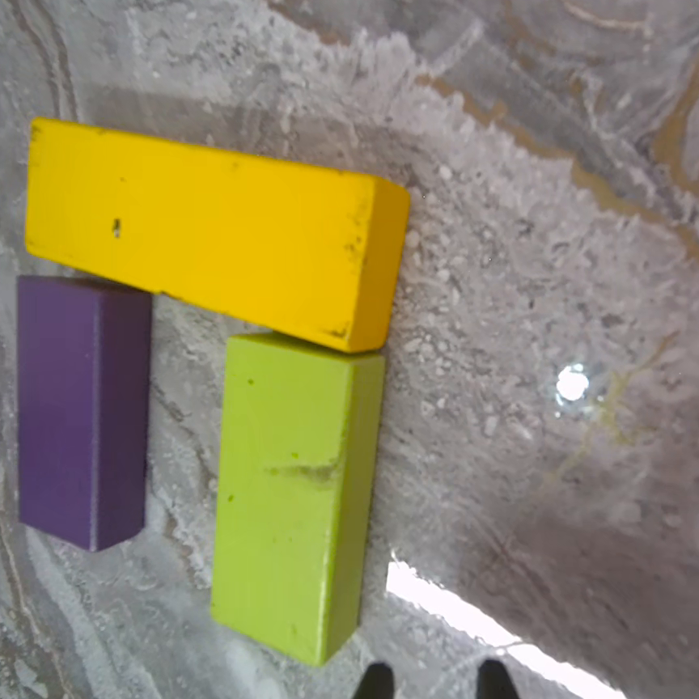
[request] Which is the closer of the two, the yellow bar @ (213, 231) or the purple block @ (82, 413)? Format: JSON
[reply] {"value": "yellow bar"}
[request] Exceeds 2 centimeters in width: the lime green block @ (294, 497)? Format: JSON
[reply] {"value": true}
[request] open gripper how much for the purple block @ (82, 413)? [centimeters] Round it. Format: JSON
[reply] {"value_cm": 3}
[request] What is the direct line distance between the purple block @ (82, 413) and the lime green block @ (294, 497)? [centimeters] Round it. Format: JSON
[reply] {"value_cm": 6}
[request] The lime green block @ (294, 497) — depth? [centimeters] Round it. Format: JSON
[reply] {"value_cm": 11}
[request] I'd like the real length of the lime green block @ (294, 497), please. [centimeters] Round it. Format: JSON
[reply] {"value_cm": 6}
